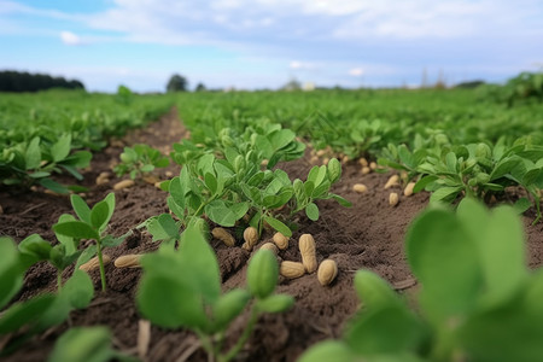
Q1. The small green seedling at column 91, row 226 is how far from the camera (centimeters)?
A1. Its depth is about 56.1 centimeters.

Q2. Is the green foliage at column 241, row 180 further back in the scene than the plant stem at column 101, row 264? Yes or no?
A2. Yes.

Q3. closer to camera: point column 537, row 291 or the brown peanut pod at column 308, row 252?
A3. Going with point column 537, row 291.

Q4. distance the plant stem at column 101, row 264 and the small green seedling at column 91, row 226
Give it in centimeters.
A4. About 3.5 centimeters, straight-line.

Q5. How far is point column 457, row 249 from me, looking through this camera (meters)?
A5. Its depth is about 0.394 meters.

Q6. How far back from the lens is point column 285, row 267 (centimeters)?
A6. I'd say 60.6 centimeters.

